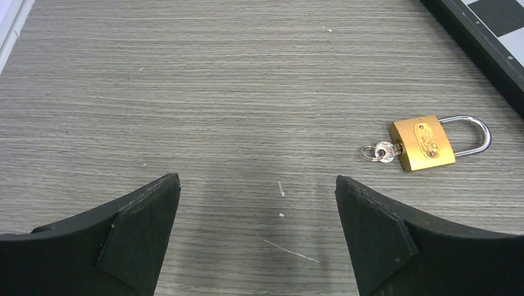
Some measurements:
Prompt: side-to-side offset of the brass lock at (421, 146) from fingertips
No need to be exact.
Response: Right: 11 cm

Prompt: How far in the gripper's pointing direction does the brass lock at (421, 146) lie beyond the fingertips? No need to be exact.
Response: 3 cm

